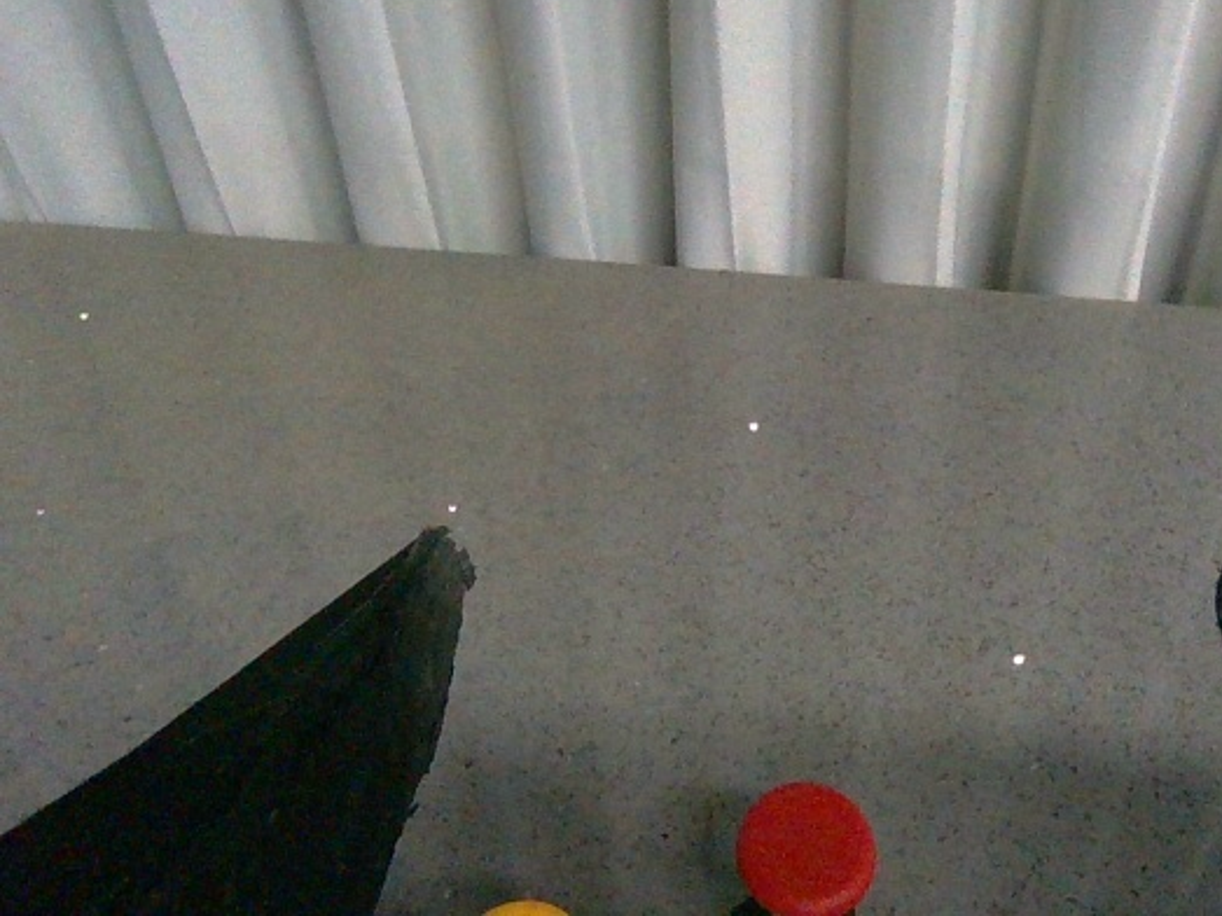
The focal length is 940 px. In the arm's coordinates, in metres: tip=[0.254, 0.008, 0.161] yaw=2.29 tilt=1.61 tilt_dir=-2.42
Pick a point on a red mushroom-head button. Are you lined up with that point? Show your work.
Red mushroom-head button: at (807, 849)
Spot straight below the gripper: below the image
Error right in the image ≈ 0.010 m
Error up in the image ≈ 0.076 m
Image right, in the arm's axes = (cos(yaw), sin(yaw)) = (cos(2.29), sin(2.29)) = (-0.659, 0.752)
Image up, in the arm's axes = (-sin(yaw), cos(yaw)) = (-0.752, -0.659)
Move = error right · image right + error up · image up = 0.010 · (-0.659, 0.752) + 0.076 · (-0.752, -0.659) = (-0.064, -0.043) m
Target = tip + move = (0.254, 0.008) + (-0.064, -0.043) = (0.190, -0.035) m
Length of the move = √((-0.064)² + (-0.043)²) = 0.077 m
Lined up (within 0.02 m)? 0.077 ≥ 0.02, so no
